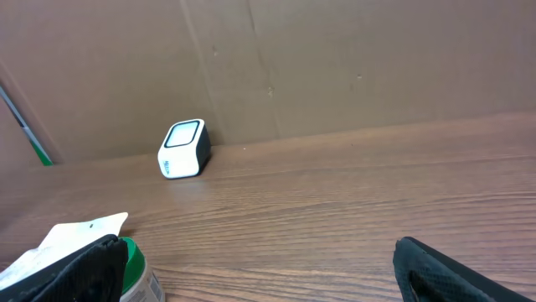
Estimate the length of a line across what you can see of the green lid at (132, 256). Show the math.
Actual span ≈ 4.3 cm
Endpoints: (132, 240), (133, 284)
Apparent span = √((133 − 132)² + (284 − 240)²) = 44 px
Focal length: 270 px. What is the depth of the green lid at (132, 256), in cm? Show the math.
Distance = focal length × actual span / apparent span = 270 × 4.3 / 44 = 26.4 cm
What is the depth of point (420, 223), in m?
0.33
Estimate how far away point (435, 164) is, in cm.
42.5
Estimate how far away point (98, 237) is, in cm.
40.8
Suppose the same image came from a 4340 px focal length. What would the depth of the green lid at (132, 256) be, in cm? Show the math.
Distance = focal length × actual span / apparent span = 4340 × 4.3 / 44 = 424.1 cm
